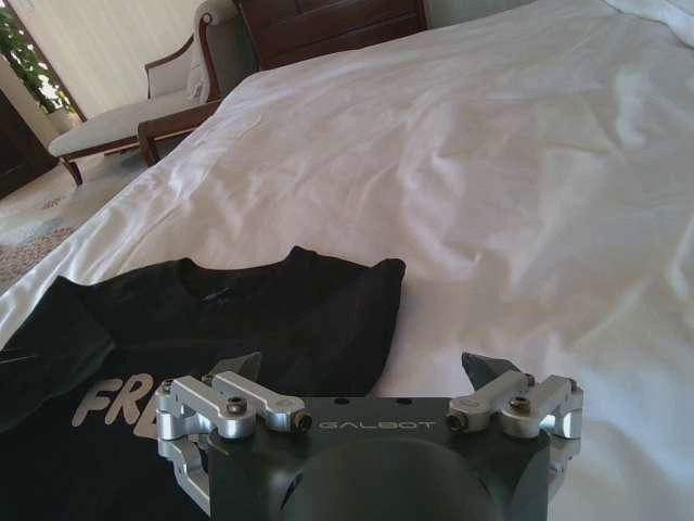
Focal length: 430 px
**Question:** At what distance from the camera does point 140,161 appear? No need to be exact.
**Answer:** 3589 millimeters

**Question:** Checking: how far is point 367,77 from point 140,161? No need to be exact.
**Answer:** 3163 millimeters

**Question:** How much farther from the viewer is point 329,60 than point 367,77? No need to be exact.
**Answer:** 288 millimeters

